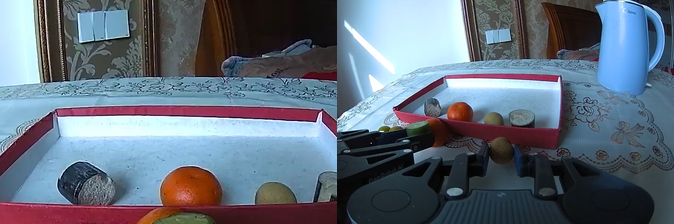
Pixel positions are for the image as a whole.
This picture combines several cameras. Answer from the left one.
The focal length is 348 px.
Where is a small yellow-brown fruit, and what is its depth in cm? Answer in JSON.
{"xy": [274, 194], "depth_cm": 23.7}
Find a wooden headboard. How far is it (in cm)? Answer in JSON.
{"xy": [276, 13], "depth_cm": 144.8}
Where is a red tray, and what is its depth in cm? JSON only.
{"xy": [255, 222], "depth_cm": 21.8}
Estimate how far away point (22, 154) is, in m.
0.31
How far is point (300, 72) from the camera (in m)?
1.13
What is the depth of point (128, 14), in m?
1.01
